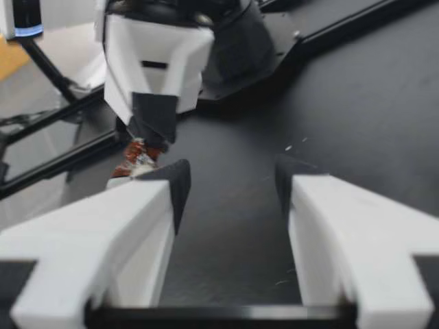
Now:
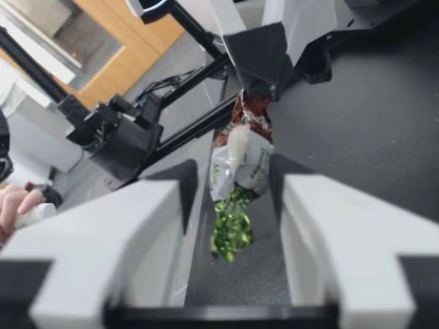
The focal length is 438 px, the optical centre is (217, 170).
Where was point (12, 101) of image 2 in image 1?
out of view
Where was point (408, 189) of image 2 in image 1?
[247, 227]
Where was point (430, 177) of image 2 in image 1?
[264, 218]
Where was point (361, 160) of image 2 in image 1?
[211, 202]
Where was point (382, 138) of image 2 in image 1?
[228, 185]
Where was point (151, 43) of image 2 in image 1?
out of view
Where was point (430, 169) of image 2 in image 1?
[264, 212]
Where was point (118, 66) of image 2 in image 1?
out of view
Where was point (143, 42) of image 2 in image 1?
out of view
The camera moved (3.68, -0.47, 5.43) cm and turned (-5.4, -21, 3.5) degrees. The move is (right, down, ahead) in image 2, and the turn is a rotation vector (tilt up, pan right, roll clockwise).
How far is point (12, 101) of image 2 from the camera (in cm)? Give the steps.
Same point in image 1: out of view, so can't triangulate
Depth ≈ 344.7 cm
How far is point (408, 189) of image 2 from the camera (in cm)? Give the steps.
Same point in image 1: (247, 227)
Lens distortion: small
Corrected for the turn = (247, 227) rotated by (5.4, 21, -3.5) degrees = (422, 181)
Parallax in x = 422 - 408 = 14 px
Pixels from centre = 422 - 217 = 205 px
Depth = (focal length · move right - pixels from centre · move ahead) / parallax = (438 · 3.68 - 205 · 5.43) / 14 = (1611.84 - 1113.15) / 14 = 498.69 / 14 = 35.6 cm
